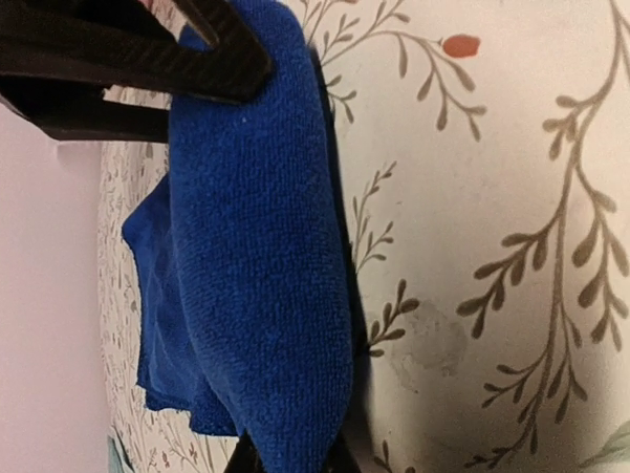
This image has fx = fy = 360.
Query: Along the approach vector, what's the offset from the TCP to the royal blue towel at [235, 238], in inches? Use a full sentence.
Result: Depth-wise, along the approach, the royal blue towel at [235, 238] lies in front of the fingers by 0.3 inches.
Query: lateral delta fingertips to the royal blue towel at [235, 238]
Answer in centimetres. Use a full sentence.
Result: The sideways correction needed to align the end effector with the royal blue towel at [235, 238] is 1.2 centimetres left.
